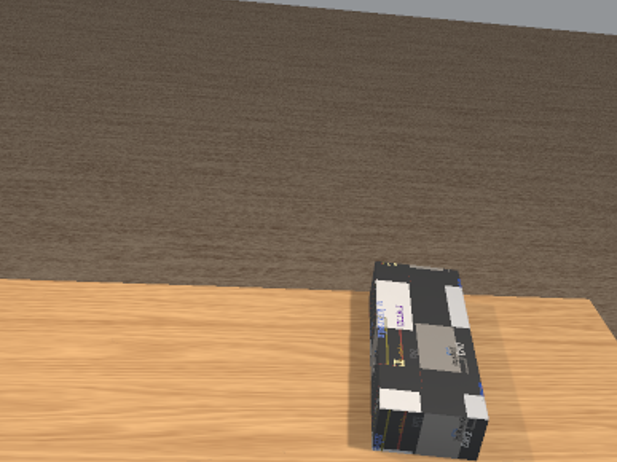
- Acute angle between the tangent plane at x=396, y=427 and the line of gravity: 0 degrees
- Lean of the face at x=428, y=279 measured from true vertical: 90 degrees
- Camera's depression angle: 31 degrees
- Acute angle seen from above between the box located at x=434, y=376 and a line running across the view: 86 degrees
